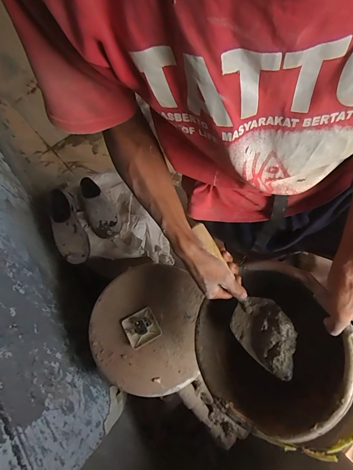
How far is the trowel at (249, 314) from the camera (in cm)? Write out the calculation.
Opposite edges: (192, 229), (296, 342)
Real size ≈ 26.0 cm
Size in the image = √((296 - 192)² + (342 - 229)²) = 154 px
Focal length ≈ 290 px
Distance = focal length · real size / size in the image = 290 · 26.0 / 154 = 49.0 cm
